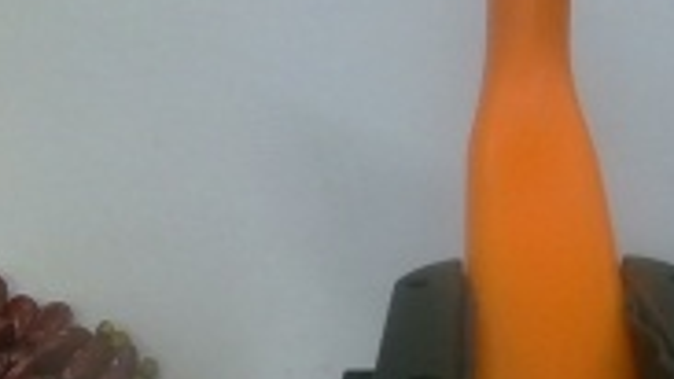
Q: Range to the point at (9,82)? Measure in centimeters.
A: 26
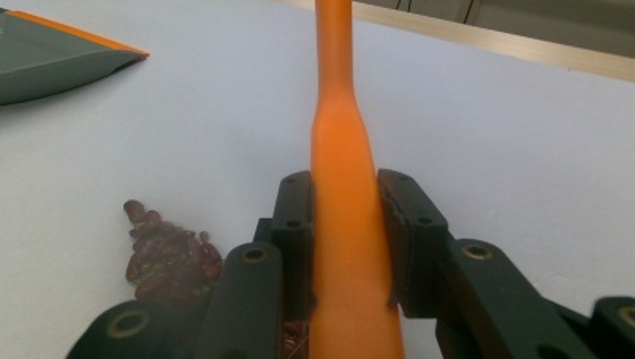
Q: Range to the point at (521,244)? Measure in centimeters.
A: 18
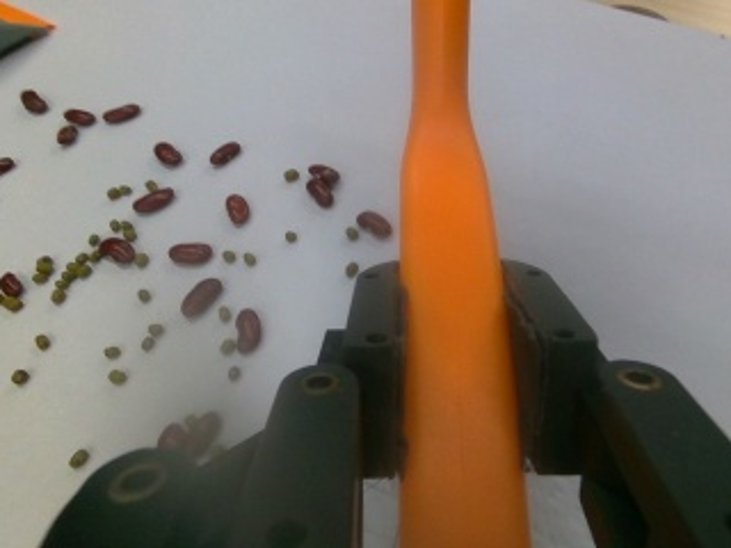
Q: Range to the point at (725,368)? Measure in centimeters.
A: 15
